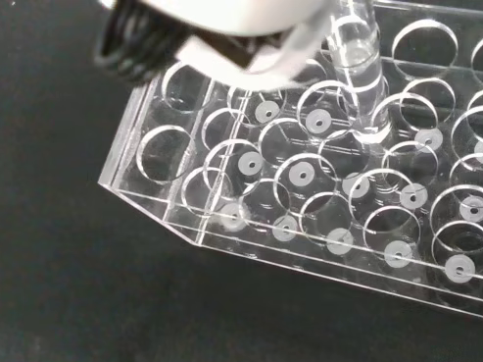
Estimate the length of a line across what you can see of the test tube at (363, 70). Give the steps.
Real size ≈ 1.6 cm
Edge pixels: (336, 74), (381, 68)
Size in the image = √((381 − 336)² + (74 − 68)²) = 45 px
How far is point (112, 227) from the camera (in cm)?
26.8
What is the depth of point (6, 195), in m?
0.285
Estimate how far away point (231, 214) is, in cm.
25.5
